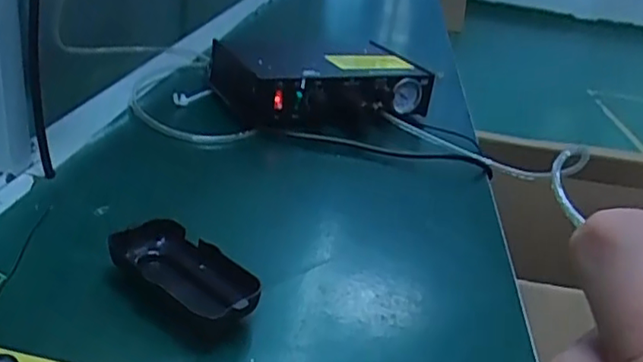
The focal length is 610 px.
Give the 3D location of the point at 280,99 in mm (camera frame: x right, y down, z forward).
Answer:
(-47, -93, 690)

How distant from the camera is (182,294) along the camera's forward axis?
1.346 feet

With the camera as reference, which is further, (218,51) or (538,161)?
(538,161)

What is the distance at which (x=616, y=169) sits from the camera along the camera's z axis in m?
1.02

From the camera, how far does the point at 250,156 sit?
65.6 centimetres

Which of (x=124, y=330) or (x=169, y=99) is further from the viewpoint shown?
(x=169, y=99)

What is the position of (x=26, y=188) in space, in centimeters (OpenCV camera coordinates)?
(-24.7, 0.6, 50.8)

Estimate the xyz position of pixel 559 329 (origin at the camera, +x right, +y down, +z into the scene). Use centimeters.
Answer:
(26.3, 16.4, 67.1)

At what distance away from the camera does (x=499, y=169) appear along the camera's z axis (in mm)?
668

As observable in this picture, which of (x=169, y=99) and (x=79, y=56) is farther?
(x=79, y=56)

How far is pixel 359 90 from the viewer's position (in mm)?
730

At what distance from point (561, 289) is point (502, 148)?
41.6 centimetres

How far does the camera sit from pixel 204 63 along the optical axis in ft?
2.88

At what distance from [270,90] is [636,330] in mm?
603

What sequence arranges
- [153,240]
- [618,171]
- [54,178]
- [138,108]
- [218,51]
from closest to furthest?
[153,240] → [54,178] → [138,108] → [218,51] → [618,171]

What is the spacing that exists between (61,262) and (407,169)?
36.8 centimetres

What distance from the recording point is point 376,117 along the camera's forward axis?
2.456 ft

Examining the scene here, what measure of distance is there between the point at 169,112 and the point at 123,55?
21.0 centimetres

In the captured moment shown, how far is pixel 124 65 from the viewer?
2.809 feet

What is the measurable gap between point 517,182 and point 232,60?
370 mm

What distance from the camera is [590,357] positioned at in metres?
0.12

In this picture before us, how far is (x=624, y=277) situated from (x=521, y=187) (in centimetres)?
58.2

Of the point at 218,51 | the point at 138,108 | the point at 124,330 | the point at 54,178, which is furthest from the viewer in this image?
the point at 218,51
